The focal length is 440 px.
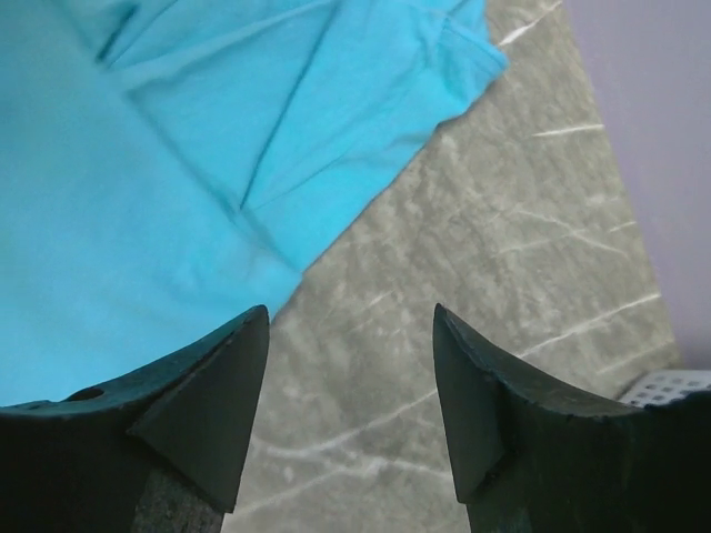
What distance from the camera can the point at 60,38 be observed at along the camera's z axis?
0.611ft

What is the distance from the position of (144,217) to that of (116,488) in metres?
0.159

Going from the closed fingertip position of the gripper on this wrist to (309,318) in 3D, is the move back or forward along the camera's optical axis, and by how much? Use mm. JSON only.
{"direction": "forward", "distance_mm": 104}

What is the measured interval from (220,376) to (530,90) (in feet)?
0.928

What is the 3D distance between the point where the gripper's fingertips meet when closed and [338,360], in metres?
0.119

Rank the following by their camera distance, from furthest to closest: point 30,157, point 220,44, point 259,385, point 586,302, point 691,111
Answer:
point 586,302
point 691,111
point 220,44
point 30,157
point 259,385

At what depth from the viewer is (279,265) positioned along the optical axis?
223 millimetres

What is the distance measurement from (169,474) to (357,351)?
0.193m

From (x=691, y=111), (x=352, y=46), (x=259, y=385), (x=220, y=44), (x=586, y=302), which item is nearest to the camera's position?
(x=259, y=385)

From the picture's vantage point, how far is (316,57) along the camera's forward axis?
0.787ft

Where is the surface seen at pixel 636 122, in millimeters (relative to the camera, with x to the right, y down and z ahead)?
(191, -100, 304)

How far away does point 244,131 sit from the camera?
0.737ft

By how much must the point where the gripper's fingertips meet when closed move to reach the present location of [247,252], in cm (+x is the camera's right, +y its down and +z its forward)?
(-5.2, -2.4, 6.4)

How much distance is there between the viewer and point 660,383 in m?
0.331

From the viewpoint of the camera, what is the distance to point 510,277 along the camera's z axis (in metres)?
0.302

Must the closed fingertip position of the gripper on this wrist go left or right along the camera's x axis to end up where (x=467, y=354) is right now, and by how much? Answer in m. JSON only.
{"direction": "right", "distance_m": 0.029}

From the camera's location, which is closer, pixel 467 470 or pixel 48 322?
pixel 467 470

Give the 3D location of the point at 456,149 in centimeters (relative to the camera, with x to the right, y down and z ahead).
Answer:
(5.9, -7.3, 27.8)

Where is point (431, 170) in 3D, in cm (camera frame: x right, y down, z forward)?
(4.2, -5.9, 27.3)

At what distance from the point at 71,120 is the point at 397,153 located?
16.3 cm

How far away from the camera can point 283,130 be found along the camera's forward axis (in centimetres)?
23.3

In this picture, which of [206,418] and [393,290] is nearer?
[206,418]

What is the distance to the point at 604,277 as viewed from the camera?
33.5 centimetres

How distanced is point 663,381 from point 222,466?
350 mm

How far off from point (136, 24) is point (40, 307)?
0.135 metres

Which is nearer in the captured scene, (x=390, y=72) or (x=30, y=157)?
(x=30, y=157)

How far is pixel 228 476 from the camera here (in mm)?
107
